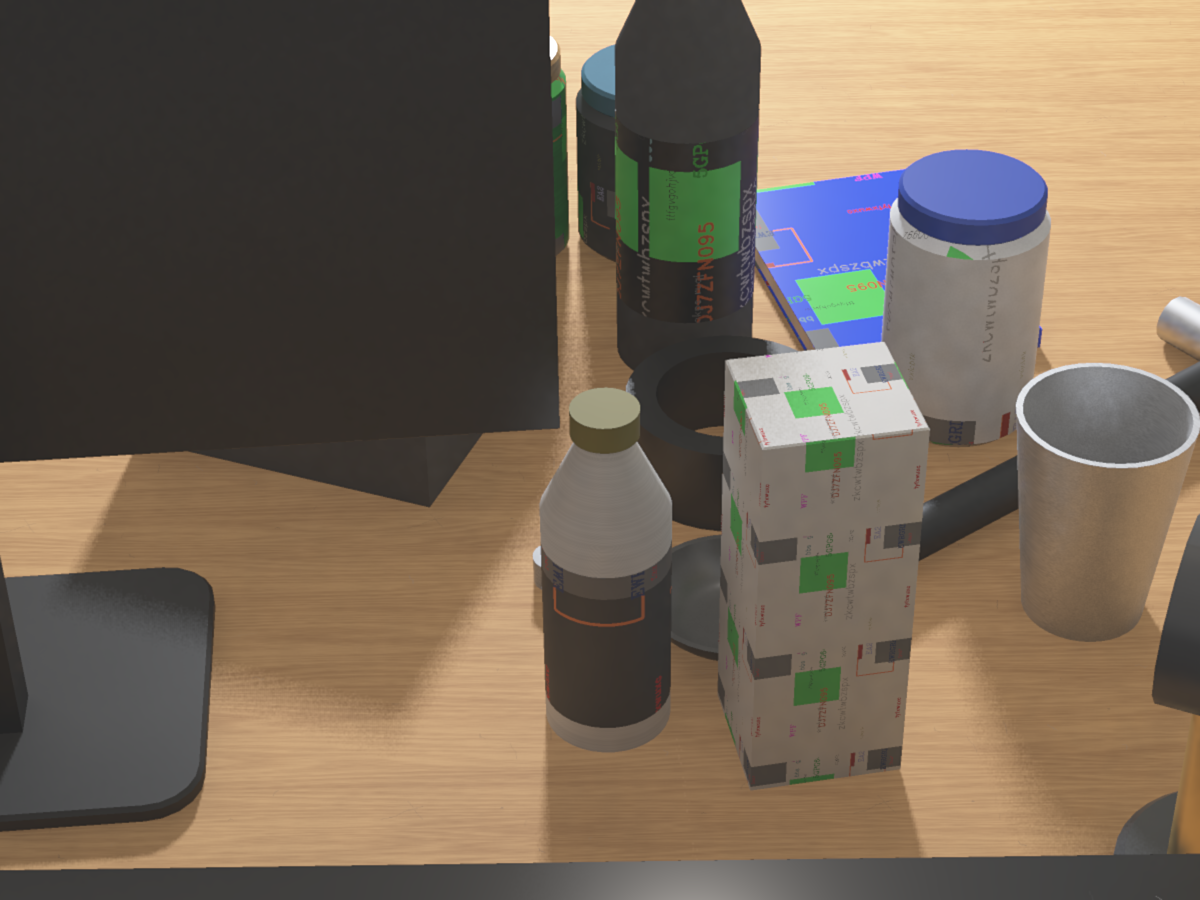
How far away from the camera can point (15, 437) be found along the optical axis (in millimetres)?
1034

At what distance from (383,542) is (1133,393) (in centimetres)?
37.7

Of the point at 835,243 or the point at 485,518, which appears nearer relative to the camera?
the point at 485,518

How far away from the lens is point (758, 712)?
1048mm

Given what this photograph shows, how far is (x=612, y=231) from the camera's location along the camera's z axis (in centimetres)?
141.6

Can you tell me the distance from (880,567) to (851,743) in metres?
0.099

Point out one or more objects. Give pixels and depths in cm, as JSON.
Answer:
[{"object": "cup", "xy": [1097, 506], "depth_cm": 109.5}, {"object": "jar", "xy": [966, 289], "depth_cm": 121.8}]

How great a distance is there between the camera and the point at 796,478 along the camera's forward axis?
0.976 metres

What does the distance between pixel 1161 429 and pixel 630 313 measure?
0.315m

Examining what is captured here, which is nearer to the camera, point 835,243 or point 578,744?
point 578,744

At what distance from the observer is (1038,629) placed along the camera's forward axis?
1163 millimetres

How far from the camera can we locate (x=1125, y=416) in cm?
115.1

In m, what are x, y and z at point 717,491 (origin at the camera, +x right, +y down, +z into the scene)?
(0.059, 0.021, 1.212)

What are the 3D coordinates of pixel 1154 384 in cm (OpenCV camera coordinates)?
(26.0, -3.1, 113.5)

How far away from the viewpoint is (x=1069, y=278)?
1.416 meters

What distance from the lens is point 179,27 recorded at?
92.9 centimetres

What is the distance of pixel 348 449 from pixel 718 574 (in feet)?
0.670

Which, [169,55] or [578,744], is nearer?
[169,55]
